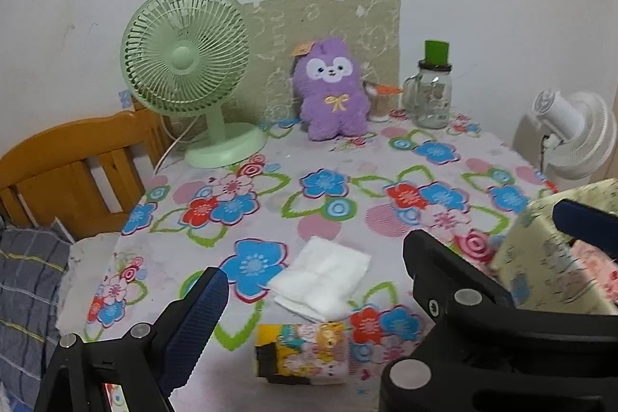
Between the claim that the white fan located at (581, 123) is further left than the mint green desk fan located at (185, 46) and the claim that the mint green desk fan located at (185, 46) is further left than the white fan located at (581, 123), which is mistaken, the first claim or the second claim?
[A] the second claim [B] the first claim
[B] the first claim
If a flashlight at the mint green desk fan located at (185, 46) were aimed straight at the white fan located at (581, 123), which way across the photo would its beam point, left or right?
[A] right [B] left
[A] right
